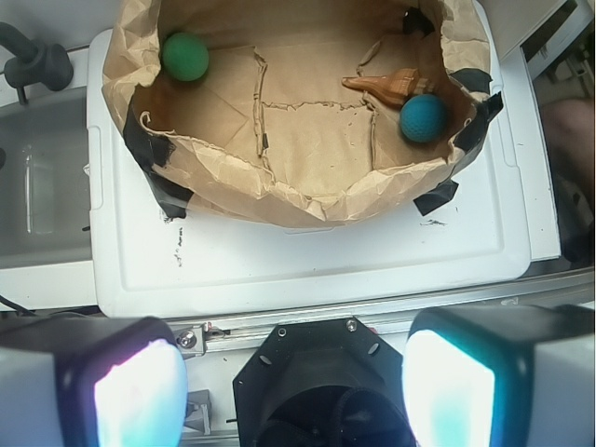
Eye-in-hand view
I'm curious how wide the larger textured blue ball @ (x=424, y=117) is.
3.8cm.
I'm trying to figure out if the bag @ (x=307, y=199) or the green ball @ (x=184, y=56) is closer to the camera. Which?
The bag.
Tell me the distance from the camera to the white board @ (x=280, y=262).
27.8cm.
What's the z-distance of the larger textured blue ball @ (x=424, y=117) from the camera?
25.3cm.
